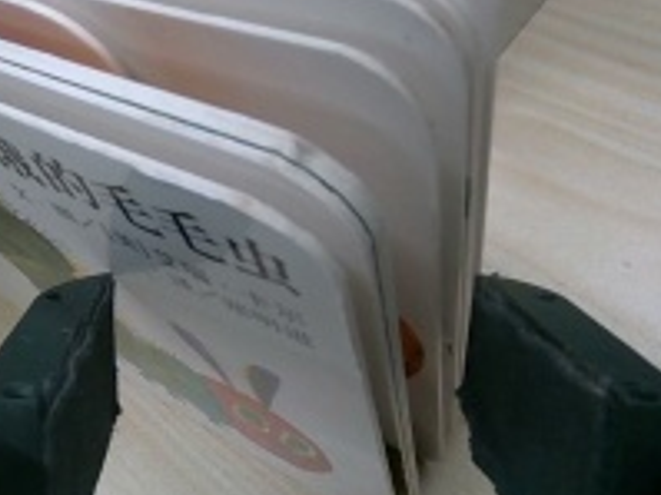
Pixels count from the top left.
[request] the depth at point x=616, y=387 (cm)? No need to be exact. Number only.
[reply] 7
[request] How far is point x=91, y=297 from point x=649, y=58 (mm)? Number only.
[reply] 185
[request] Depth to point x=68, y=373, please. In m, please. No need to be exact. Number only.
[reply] 0.07
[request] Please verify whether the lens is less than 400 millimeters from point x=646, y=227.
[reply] yes
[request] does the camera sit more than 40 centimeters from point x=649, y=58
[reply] no
